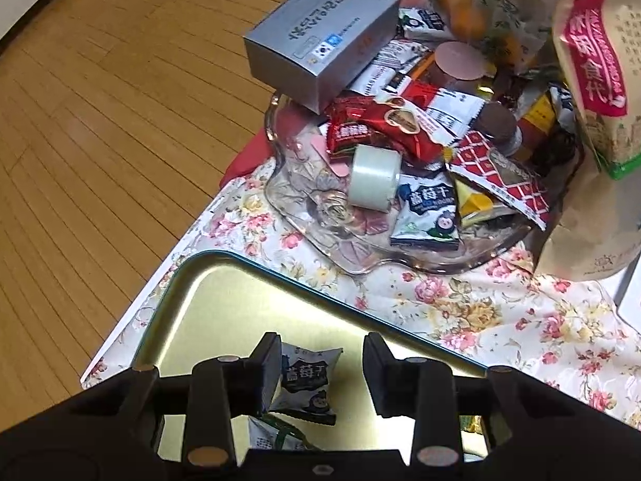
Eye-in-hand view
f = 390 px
How wide should I open the fingers to get around the tape roll at <374, 180>? 3.3 centimetres
Work out how far the tray at <220, 302> is from the grey box at <310, 48>. 20.2 centimetres
